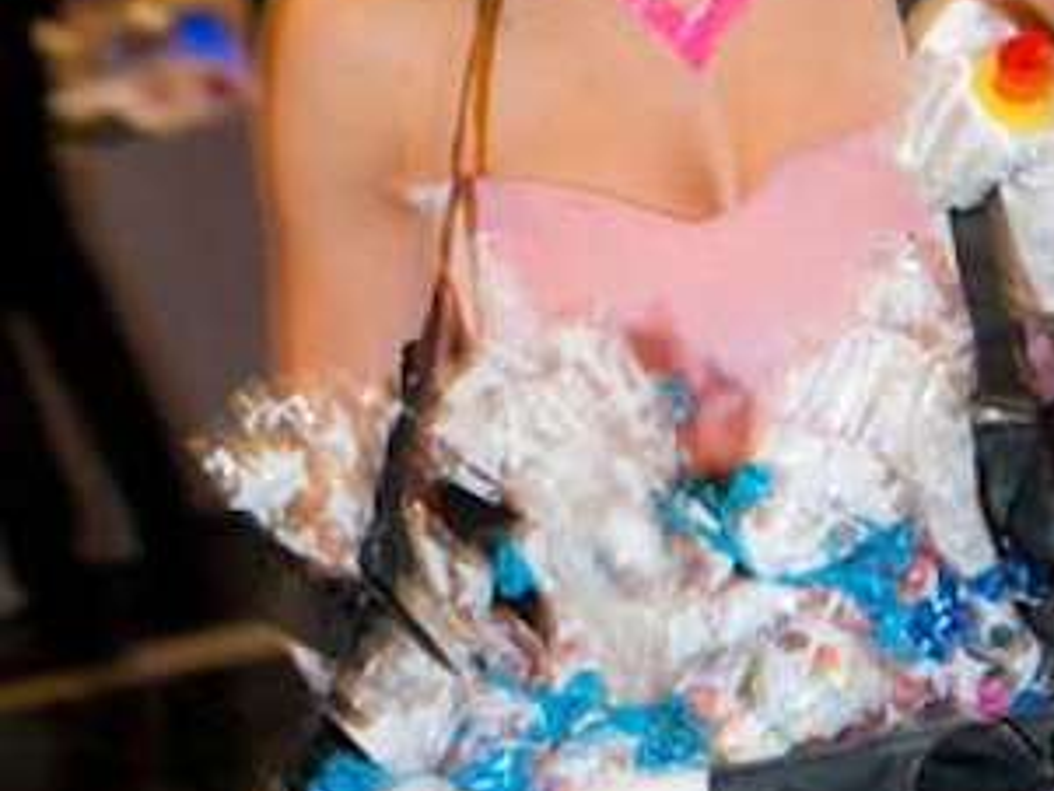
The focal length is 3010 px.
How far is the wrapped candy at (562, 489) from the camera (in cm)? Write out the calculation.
Endpoints: (452, 379), (668, 683)
Actual size ≈ 13.8 cm
Apparent size = √((668 − 452)² + (683 − 379)²) = 373 px
Depth = focal length × actual size / apparent size = 3010 × 13.8 / 373 = 111.4 cm
